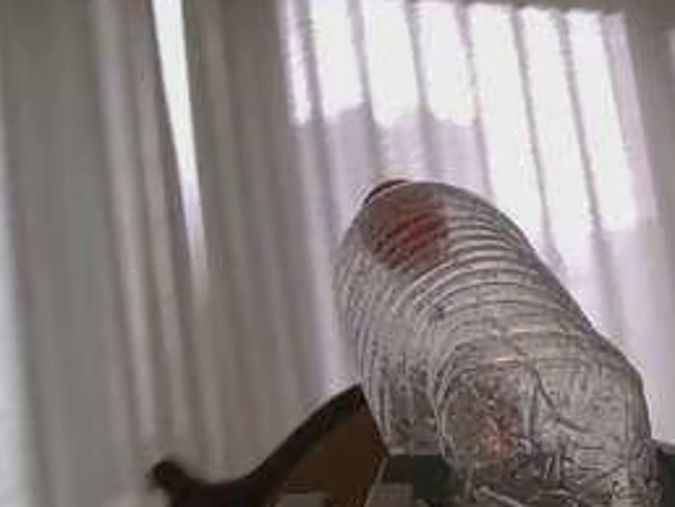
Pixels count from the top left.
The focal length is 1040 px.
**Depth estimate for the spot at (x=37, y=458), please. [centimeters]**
I'd estimate 228 cm.

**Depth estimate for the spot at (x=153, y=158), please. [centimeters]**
I'd estimate 250 cm.

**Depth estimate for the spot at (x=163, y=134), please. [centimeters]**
I'd estimate 251 cm.

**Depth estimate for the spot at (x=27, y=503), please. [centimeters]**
I'd estimate 226 cm.

